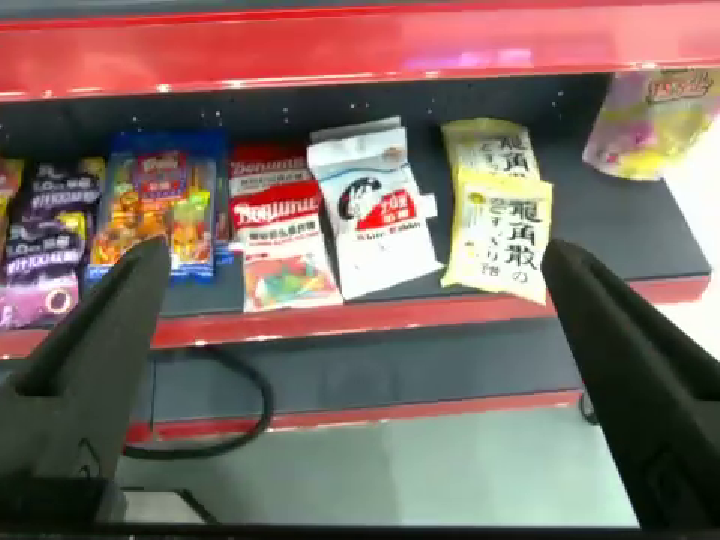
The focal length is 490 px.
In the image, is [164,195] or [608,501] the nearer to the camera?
[164,195]

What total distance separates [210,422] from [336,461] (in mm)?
268

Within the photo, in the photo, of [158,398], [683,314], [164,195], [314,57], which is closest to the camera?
[314,57]

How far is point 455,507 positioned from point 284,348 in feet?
1.521

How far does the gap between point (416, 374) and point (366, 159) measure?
0.503 meters

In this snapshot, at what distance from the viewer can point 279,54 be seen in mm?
276

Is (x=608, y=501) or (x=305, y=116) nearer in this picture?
(x=305, y=116)

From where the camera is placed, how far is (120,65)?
0.868 ft

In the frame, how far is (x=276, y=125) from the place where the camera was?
736 millimetres

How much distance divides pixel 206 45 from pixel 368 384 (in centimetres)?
82.2

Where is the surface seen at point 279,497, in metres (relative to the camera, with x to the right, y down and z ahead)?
(-0.160, 0.450, 0.971)

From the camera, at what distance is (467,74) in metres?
0.299

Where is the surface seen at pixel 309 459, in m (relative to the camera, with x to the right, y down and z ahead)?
(-0.104, 0.387, 1.006)

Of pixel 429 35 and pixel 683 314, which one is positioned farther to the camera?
pixel 683 314

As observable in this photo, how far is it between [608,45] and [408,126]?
485 mm

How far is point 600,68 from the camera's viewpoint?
0.316 m

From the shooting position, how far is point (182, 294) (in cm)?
61.9

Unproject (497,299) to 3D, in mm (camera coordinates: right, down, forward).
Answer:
(177, 38, 665)

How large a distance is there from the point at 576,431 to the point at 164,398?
2.818ft

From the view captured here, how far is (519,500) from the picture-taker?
1.027 metres

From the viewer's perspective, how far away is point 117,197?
0.642m

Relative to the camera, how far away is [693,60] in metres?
0.323

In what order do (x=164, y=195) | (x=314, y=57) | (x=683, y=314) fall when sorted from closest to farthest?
(x=314, y=57), (x=164, y=195), (x=683, y=314)
